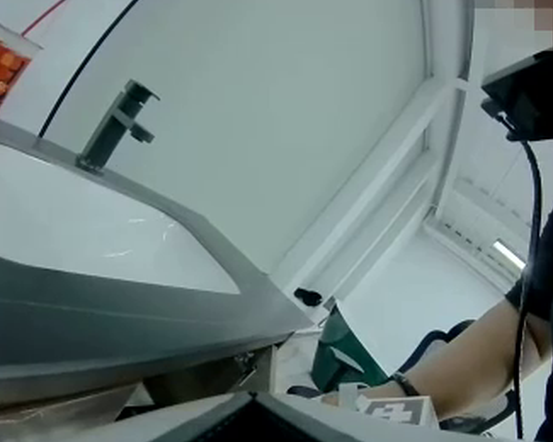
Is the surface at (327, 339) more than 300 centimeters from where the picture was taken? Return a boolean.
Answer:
false
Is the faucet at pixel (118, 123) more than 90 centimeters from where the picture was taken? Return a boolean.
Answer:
false
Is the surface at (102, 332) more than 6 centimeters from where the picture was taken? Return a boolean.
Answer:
true
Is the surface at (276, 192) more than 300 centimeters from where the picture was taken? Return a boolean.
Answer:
false
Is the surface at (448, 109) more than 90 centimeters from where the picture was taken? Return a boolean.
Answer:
true
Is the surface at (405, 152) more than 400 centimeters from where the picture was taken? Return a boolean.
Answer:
false
